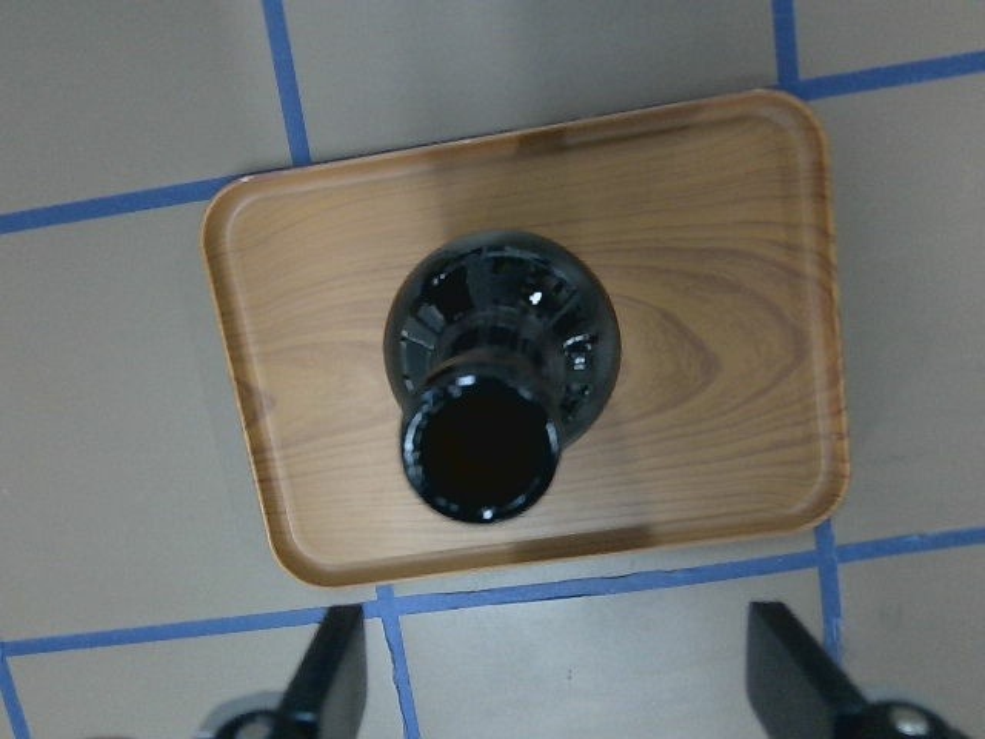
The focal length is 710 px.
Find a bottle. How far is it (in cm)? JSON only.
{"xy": [500, 342], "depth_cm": 16.3}
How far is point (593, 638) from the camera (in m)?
0.40
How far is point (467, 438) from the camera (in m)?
0.14
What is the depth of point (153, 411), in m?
0.39
